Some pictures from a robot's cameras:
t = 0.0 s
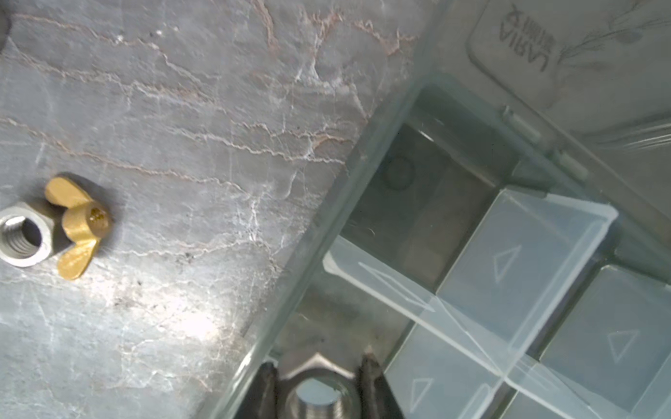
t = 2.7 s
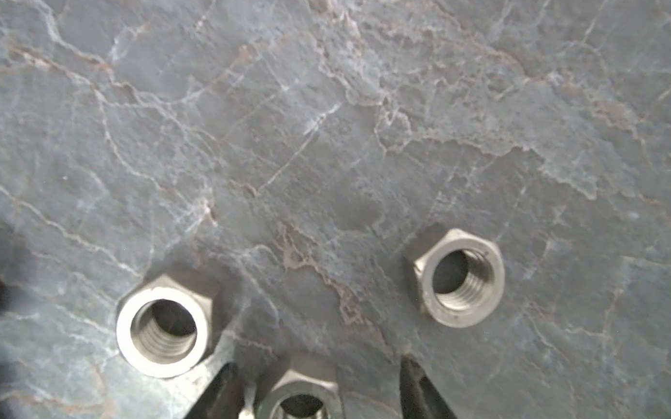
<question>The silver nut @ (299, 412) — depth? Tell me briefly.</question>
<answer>Approximately 3.9in.</answer>
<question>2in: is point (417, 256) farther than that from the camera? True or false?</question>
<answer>true</answer>
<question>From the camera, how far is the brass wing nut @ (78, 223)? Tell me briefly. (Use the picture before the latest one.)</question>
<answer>It's about 4.9in away.</answer>
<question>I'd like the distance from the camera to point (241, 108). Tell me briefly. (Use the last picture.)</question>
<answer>The depth is 3.4in.</answer>
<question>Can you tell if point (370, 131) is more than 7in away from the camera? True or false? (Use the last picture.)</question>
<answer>false</answer>
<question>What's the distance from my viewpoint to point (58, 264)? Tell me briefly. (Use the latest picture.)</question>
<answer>It's 3.4in away.</answer>
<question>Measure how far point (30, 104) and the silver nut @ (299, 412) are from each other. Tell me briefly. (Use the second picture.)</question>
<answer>I'd say 4.3in.</answer>
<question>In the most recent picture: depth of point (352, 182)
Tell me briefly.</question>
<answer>I'd say 3.7in.</answer>
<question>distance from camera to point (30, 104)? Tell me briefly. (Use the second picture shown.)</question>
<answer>It's 3.1in away.</answer>
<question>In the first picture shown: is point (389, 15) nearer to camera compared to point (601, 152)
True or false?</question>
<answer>true</answer>
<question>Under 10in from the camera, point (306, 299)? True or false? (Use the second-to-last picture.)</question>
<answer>true</answer>
